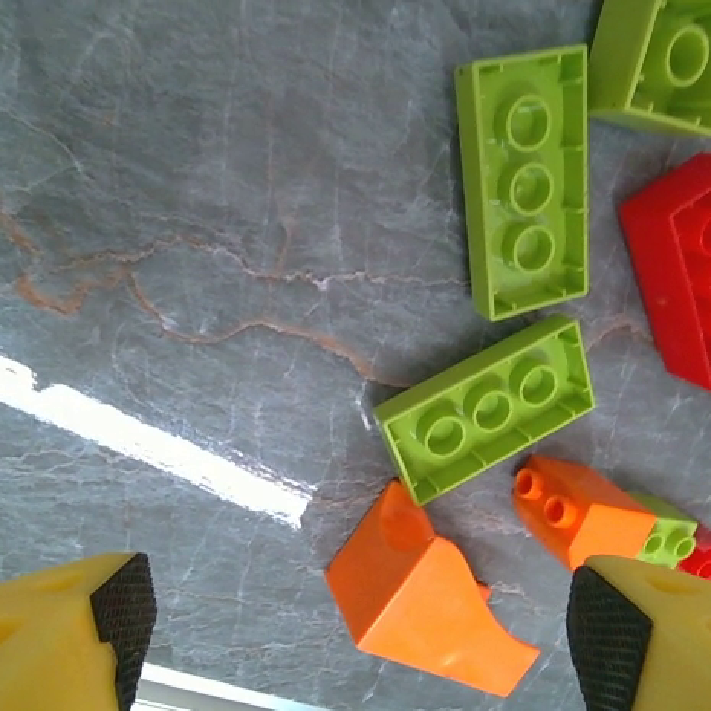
Q1. To put the red lego at (694, 228) dead centre, is aiming the camera a bit more to the left the correct fix?
A1. No

Q2. If the photo were read like a map with north at the top, which of the red lego at (694, 228) or the green lego at (668, 49) would be further south?
A2. The red lego

Q3. Scanning the image right to left, which of the green brick at (522, 113) or the green lego at (668, 49) would the arm reach last?
A3. The green brick

Q4. An arrow in the image starts at the green lego at (668, 49) and ends at the green brick at (522, 113). Ignoring vertical movement, which way does it point, right or left?
A4. Left

Q5. Sliding a ruler held flat across the picture from its bottom edge upward, which of the red lego at (694, 228) or the green brick at (522, 113) does the ruler reach first?
A5. The red lego

